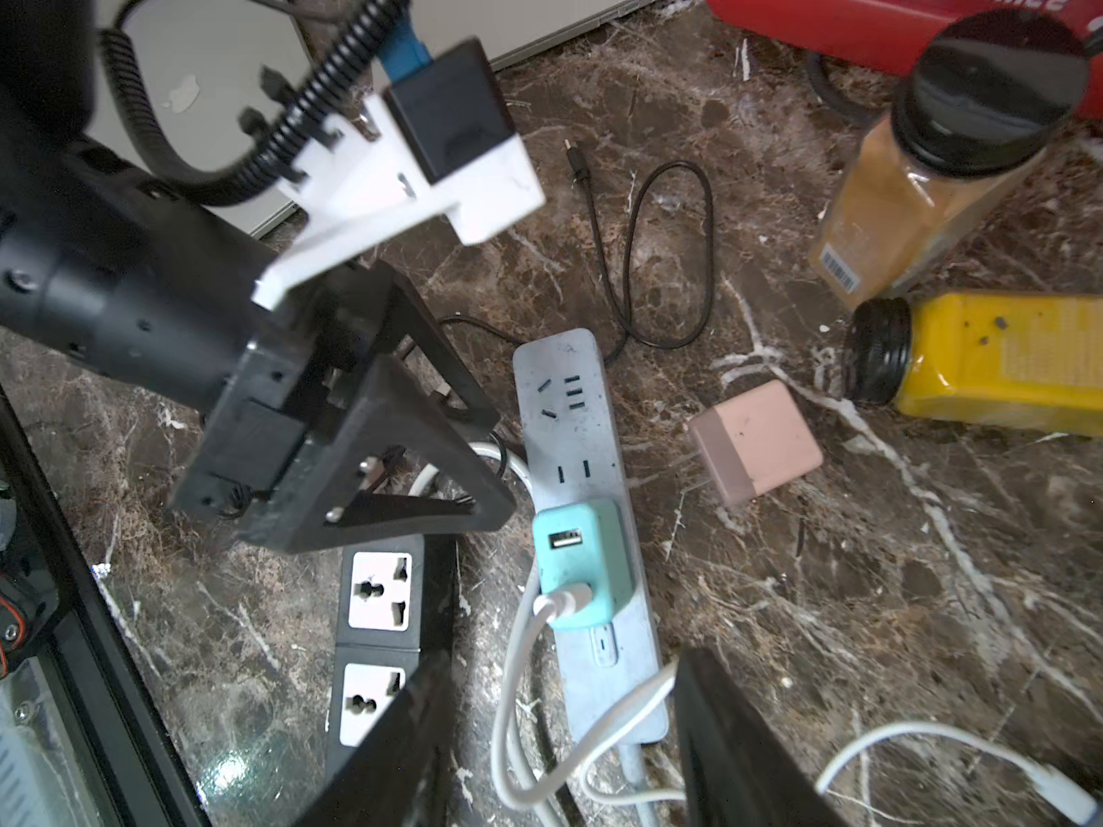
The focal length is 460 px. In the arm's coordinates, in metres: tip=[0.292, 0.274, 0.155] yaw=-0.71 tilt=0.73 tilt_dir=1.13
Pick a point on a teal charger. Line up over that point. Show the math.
Teal charger: at (580, 564)
Spot straight below the gripper: (616, 616)
Error right in the image ~ -0.012 m
Error up in the image ~ 0.016 m
Image right, in the arm's axes = (cos(yaw), sin(yaw)) = (cos(-0.71), sin(-0.71)) = (0.758, -0.652)
Image up, in the arm's axes = (-sin(yaw), cos(yaw)) = (0.652, 0.758)
Move = error right * image right + error up * image up = -0.012 * (0.758, -0.652) + 0.016 * (0.652, 0.758) = (0.001, 0.020) m
Target = tip + move = (0.292, 0.274) + (0.001, 0.020) = (0.293, 0.294) m
Length of the move = sqrt(0.001**2 + 0.020**2) = 0.02002 m
Lined up to begin with (within 0.02 m)? 0.02002 >= 0.02, so no
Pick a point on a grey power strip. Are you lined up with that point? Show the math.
Grey power strip: at (567, 400)
Spot straight below the gripper: (616, 616)
Error right in the image ~ -0.028 m
Error up in the image ~ 0.084 m
Image right, in the arm's axes = (cos(yaw), sin(yaw)) = (cos(-0.71), sin(-0.71)) = (0.758, -0.652)
Image up, in the arm's axes = (-sin(yaw), cos(yaw)) = (0.652, 0.758)
Move = error right * image right + error up * image up = -0.028 * (0.758, -0.652) + 0.084 * (0.652, 0.758) = (0.034, 0.082) m
Target = tip + move = (0.292, 0.274) + (0.034, 0.082) = (0.326, 0.356) m
Length of the move = sqrt(0.034**2 + 0.082**2) = 0.089 m
Lined up (within 0.02 m)? 0.089 >= 0.02, so no
